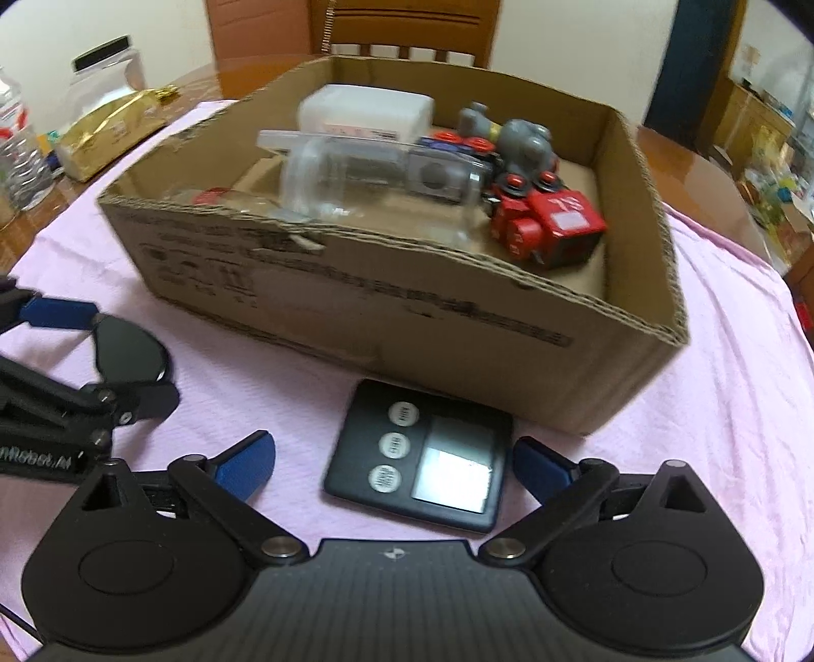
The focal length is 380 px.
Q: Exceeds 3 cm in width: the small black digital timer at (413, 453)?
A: Yes
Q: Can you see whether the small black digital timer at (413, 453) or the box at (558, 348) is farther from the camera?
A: The small black digital timer is further away.
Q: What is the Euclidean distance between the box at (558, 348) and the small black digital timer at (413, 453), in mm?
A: I get 67 mm.
